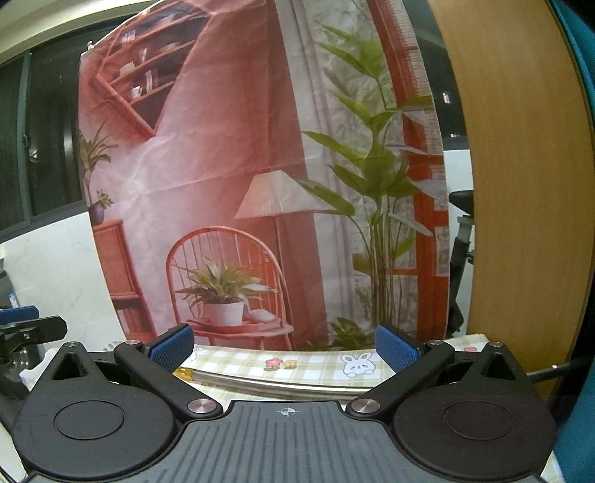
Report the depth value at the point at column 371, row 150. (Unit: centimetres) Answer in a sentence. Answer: The estimated depth of the point at column 371, row 150 from the camera is 67.0 cm.
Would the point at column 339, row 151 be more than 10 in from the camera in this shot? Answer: Yes.
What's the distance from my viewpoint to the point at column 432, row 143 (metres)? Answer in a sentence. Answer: The estimated depth of the point at column 432, row 143 from the camera is 0.630 m.
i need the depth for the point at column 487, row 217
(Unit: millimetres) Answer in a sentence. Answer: From where the picture was taken, the point at column 487, row 217 is about 487 mm away.
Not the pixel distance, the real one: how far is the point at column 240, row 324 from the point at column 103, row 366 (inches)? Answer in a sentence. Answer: Taking depth into account, the point at column 240, row 324 and the point at column 103, row 366 are 33.3 in apart.
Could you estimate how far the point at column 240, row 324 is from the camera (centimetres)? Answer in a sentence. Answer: The camera is separated from the point at column 240, row 324 by 89.7 cm.
